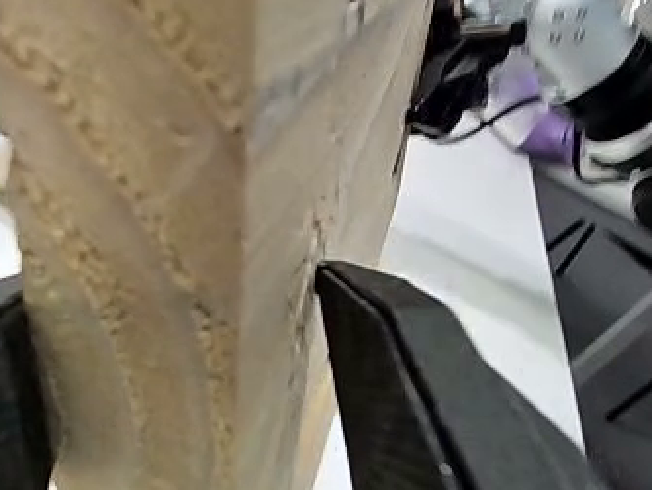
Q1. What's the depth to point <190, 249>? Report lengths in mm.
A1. 64

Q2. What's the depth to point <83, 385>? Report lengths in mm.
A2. 76

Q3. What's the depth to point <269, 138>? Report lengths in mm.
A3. 64

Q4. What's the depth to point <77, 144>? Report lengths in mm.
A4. 61

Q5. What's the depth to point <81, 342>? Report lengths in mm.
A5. 72

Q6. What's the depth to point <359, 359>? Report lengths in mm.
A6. 85

